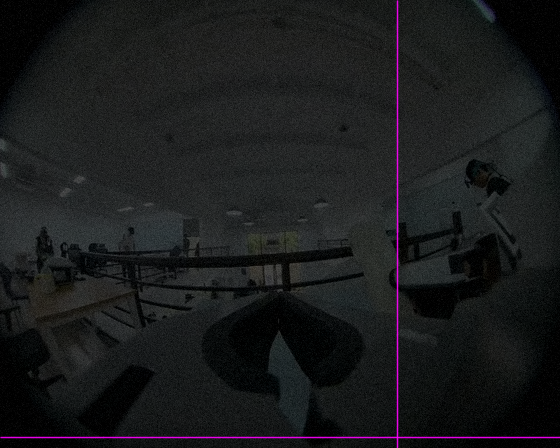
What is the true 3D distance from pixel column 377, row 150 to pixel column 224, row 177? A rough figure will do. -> 19 ft
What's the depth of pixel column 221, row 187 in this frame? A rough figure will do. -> 18 ft
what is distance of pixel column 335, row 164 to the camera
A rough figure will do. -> 16 ft
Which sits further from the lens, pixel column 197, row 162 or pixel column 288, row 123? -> pixel column 197, row 162
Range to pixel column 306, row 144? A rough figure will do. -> 12 ft
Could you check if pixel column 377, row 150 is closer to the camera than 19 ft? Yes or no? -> yes
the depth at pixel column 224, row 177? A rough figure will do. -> 16 ft
